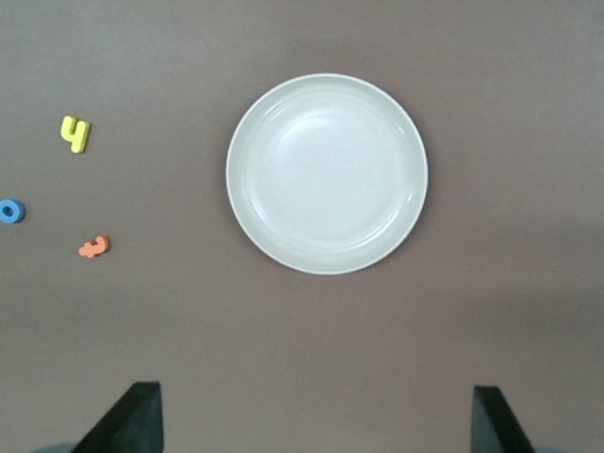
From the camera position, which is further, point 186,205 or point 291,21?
point 186,205

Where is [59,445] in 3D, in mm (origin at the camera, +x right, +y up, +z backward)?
(-275, -250, -641)

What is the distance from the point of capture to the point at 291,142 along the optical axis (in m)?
0.54

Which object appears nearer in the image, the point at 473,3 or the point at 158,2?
the point at 473,3

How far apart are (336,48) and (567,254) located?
0.32 m

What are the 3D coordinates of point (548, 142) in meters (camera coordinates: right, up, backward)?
(0.249, 0.085, -0.507)

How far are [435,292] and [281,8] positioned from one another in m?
0.33

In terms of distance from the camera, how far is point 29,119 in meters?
0.57

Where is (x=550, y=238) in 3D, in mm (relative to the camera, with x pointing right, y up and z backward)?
(258, -12, -525)

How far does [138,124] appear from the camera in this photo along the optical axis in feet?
1.82

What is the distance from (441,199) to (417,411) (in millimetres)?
236

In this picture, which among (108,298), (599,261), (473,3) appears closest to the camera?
(473,3)

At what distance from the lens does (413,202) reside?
0.52 meters

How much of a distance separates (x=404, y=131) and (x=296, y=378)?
0.29m

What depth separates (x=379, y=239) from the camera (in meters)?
0.54

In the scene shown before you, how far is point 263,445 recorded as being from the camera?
61.1 centimetres

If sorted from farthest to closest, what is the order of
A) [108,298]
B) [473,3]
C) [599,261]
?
[108,298], [599,261], [473,3]

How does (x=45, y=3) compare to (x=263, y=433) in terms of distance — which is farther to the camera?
(x=263, y=433)

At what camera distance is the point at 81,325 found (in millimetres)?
610

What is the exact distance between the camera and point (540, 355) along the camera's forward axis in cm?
55.0

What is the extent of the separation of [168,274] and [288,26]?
28.9cm

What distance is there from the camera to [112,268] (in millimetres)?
592

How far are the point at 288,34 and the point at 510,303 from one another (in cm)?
36.0
